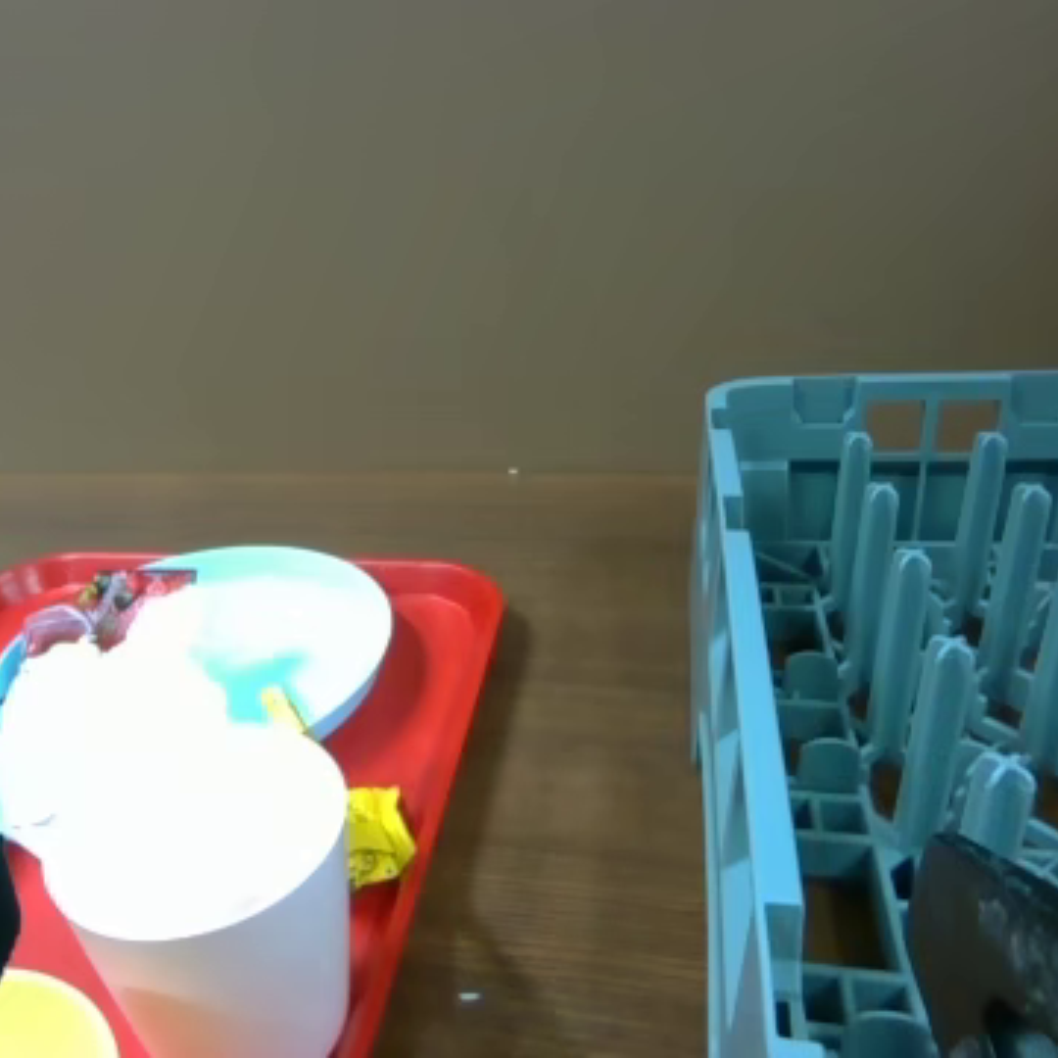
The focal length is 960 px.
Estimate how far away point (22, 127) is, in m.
0.608
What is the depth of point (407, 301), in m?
0.606
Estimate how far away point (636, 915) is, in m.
0.310
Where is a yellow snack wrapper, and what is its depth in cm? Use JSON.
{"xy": [380, 833], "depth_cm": 32.9}
